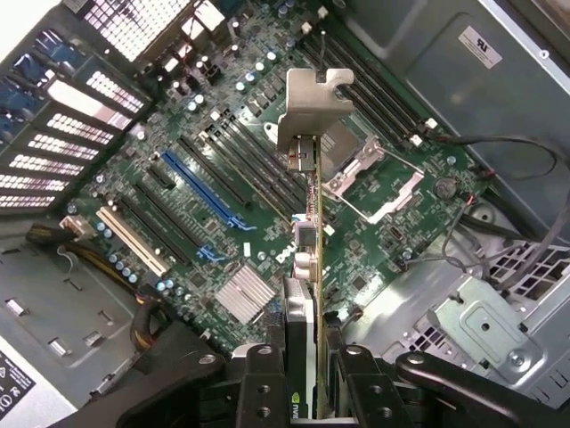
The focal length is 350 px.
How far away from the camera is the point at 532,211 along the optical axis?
332 millimetres

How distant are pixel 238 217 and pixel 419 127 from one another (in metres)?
0.187

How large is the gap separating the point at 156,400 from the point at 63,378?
17.6 cm

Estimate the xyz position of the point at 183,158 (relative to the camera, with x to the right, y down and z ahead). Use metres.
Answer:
(-0.097, -0.058, 0.338)

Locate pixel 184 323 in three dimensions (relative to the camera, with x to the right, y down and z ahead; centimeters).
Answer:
(-9.7, 10.2, 34.2)

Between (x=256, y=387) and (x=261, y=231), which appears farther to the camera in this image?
(x=261, y=231)

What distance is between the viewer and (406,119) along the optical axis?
0.330 meters

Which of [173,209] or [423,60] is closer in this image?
[423,60]

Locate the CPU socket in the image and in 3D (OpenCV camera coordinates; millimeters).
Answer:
(370, 174), at (84, -42, 338)

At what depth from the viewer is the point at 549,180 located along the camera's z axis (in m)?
0.271

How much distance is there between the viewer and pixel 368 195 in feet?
1.113

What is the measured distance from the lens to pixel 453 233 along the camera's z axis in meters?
0.359

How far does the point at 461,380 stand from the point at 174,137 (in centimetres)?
31.6

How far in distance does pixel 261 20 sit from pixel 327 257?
0.236m

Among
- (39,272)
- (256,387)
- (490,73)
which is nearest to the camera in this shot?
(256,387)

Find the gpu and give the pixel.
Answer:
[316,223]

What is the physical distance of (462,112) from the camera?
11.69 inches

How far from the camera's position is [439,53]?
26.3 centimetres

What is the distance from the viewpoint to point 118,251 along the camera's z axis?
0.343 meters
